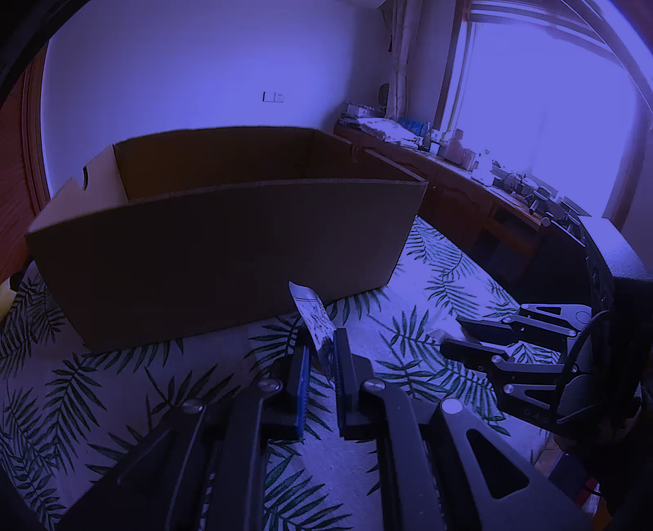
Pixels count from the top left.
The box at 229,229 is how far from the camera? 13.6 centimeters
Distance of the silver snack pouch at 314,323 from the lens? 11.6 centimeters
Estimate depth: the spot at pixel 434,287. 28.9 centimeters
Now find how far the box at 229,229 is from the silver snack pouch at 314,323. 7.3 centimeters
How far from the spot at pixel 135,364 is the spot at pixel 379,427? 18.7 centimeters
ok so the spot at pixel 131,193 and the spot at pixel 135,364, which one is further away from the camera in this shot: The spot at pixel 131,193
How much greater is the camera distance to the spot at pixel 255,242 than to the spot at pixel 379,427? 8.6 centimeters
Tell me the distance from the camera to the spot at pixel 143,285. 12.8 centimeters
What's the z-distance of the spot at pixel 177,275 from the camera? 13.8 centimeters
